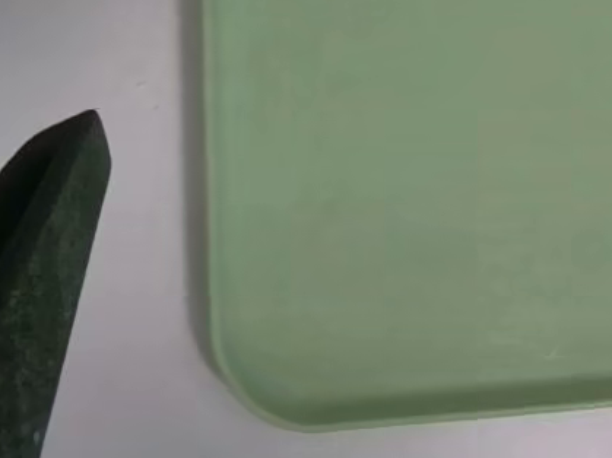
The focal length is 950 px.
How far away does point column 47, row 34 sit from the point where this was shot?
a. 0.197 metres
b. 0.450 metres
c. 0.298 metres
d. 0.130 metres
c. 0.298 metres

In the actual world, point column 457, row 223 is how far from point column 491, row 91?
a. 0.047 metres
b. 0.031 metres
a. 0.047 metres

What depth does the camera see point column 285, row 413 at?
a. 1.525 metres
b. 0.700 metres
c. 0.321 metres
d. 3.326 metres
c. 0.321 metres

